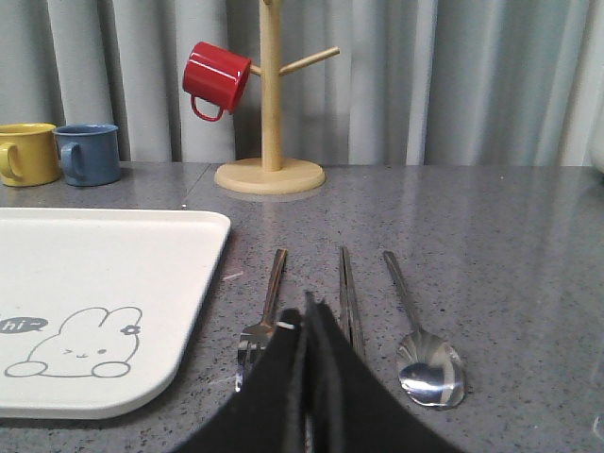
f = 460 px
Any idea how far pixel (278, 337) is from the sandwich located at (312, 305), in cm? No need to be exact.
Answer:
I can't tell, because I don't see any sandwich.
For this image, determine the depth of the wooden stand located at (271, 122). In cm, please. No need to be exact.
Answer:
The camera depth at the wooden stand located at (271, 122) is 61 centimetres.
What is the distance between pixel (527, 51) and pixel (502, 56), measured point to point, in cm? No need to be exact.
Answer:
Pixel (527, 51) and pixel (502, 56) are 4 centimetres apart.
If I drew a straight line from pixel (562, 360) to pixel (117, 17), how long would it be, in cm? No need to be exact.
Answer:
The estimated distance from pixel (117, 17) to pixel (562, 360) is 65 centimetres.
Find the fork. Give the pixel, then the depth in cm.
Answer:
(258, 333), 28 centimetres
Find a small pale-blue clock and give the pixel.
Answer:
This photo doesn't show any small pale-blue clock.
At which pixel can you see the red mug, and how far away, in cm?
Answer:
(214, 78), 54 centimetres
